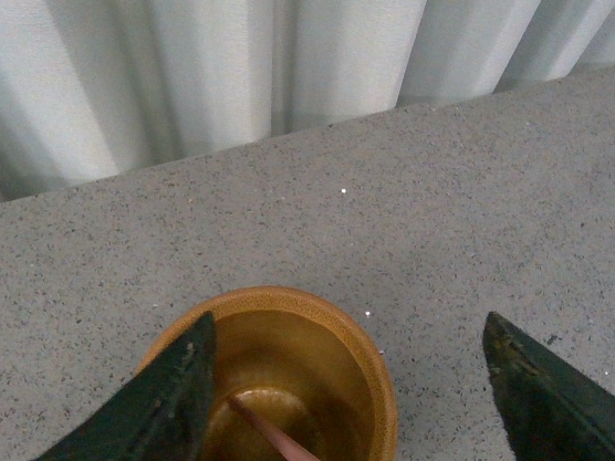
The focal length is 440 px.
- Range to the spot at (28, 149)?
A) 0.231 m
B) 0.456 m
C) 0.324 m
D) 0.640 m
- C
- Say the depth of the spot at (4, 167).
A) 0.208 m
B) 0.331 m
- B
- How far is the spot at (204, 272) to the spot at (204, 115)?
A) 0.099 m
B) 0.141 m
- B
- What depth does the camera see the spot at (13, 77) at?
A) 0.269 m
B) 0.174 m
- A
